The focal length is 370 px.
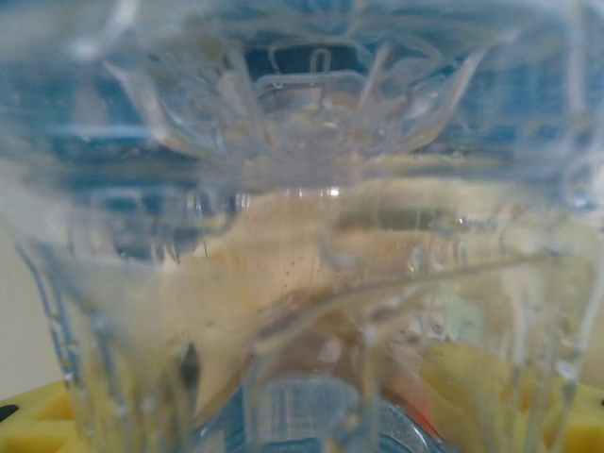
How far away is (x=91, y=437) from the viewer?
0.05 m

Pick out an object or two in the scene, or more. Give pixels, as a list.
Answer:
- clear plastic bottle (302, 245)

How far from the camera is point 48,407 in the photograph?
64 mm

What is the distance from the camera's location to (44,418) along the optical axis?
6.1cm

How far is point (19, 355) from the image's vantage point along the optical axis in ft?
0.65

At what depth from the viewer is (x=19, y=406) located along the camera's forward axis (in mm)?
65

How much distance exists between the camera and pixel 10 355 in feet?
0.64
